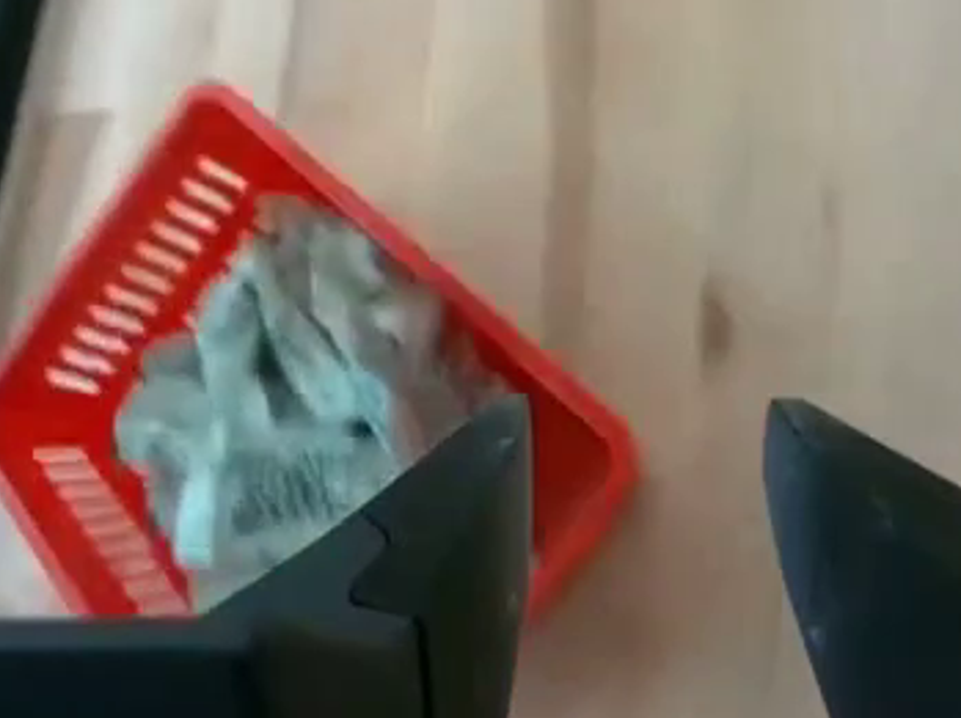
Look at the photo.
1. Find the left/right offset of the basket at [276, 397] relative to the tips of the gripper. Roughly is fine. Say it as you would aloud.
left eight centimetres
2. I want to know how far the basket at [276, 397] is from the camera. Roughly is fine. Say it as you would aloud.
twenty-one centimetres
